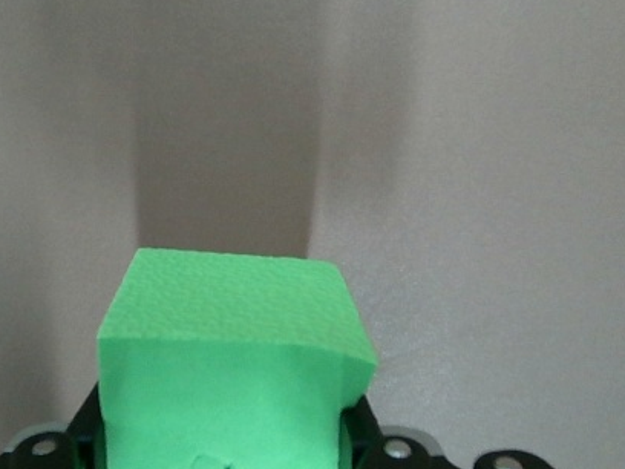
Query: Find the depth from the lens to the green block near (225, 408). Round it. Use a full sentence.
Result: The green block near (225, 408) lies at roughly 13cm from the camera.
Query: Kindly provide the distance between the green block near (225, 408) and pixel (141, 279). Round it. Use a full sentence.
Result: The distance of the green block near (225, 408) from pixel (141, 279) is about 4cm.
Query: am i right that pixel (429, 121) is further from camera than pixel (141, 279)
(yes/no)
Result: Yes
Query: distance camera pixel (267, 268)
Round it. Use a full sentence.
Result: Looking through the camera, pixel (267, 268) is about 17cm away.
